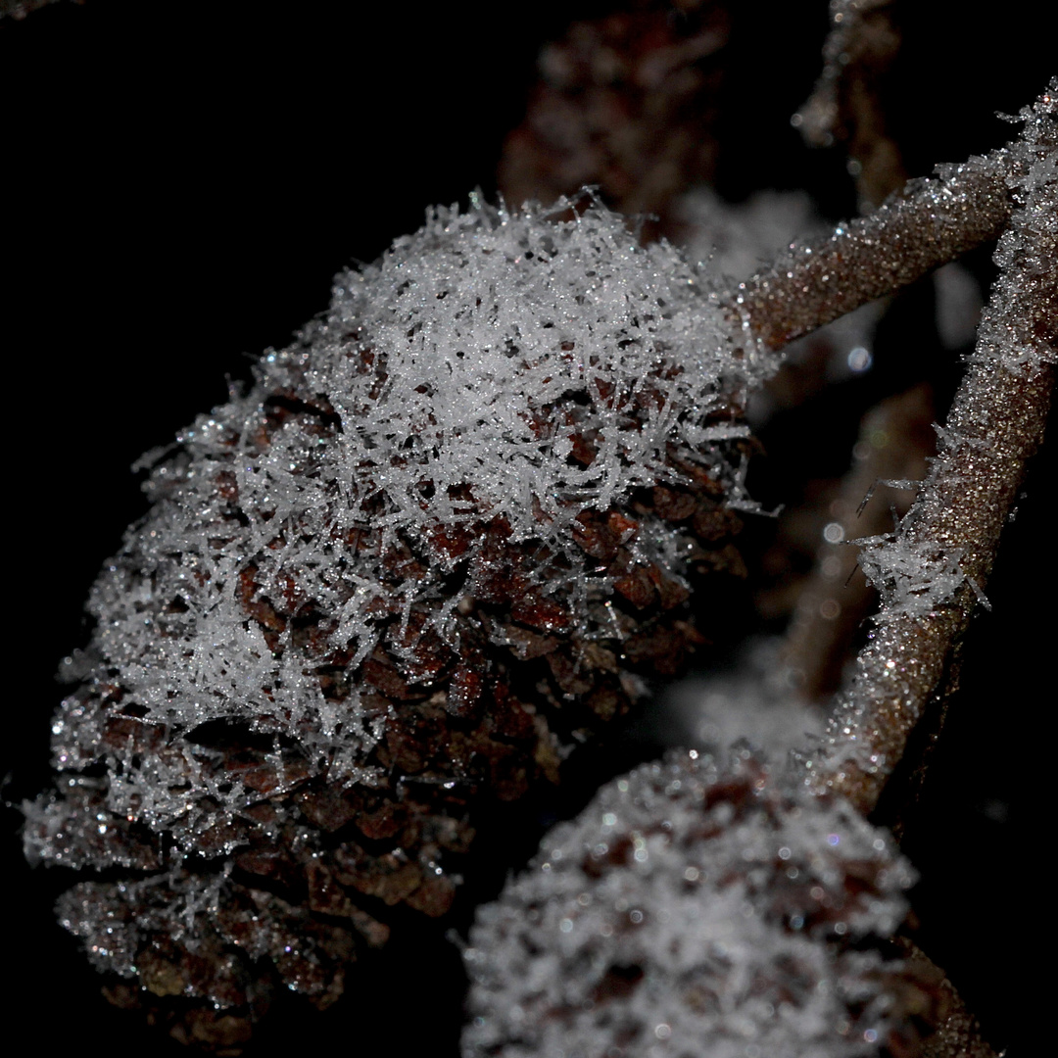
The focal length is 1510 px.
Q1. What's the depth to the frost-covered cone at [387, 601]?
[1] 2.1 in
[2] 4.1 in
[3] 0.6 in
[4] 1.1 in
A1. 4

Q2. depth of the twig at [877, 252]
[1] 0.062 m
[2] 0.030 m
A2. 2

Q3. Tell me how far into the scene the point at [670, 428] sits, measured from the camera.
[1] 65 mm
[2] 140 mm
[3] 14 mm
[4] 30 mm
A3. 4

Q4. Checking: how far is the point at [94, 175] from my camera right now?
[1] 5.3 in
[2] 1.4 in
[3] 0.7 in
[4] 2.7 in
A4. 2

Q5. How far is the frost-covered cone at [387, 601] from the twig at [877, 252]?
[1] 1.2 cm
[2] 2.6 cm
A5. 1

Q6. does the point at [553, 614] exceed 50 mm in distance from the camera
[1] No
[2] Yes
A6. 1

